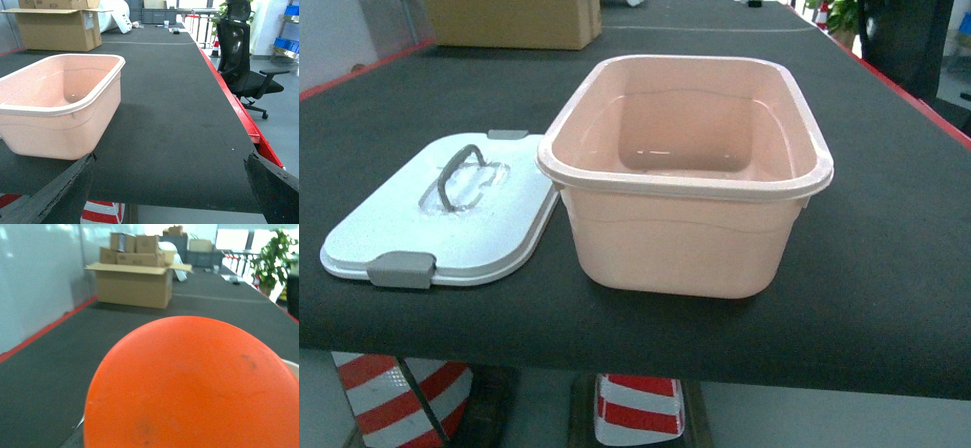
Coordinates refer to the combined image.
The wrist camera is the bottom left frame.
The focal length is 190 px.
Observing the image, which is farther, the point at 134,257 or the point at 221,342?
the point at 134,257

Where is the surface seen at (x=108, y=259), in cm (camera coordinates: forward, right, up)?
(116.3, -28.1, 50.1)

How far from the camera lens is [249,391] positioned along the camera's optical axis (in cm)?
6.2

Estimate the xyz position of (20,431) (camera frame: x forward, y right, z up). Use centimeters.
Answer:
(44.6, -31.8, -21.8)

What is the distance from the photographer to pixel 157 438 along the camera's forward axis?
0.057 metres

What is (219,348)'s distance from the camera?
7.2 centimetres

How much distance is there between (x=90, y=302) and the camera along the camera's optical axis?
1.272 m

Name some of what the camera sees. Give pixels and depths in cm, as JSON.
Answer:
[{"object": "orange dome", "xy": [194, 385], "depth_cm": 6.4}]

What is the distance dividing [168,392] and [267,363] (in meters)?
0.038

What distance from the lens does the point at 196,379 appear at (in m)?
0.065

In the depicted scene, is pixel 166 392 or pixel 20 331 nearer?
pixel 166 392

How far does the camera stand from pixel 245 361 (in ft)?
0.223

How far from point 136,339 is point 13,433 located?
535 mm

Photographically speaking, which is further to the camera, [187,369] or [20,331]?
[20,331]

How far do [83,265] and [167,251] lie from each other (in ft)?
1.810

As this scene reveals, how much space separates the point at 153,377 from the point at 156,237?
110.3 cm

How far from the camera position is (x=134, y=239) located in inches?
43.75

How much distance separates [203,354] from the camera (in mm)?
70
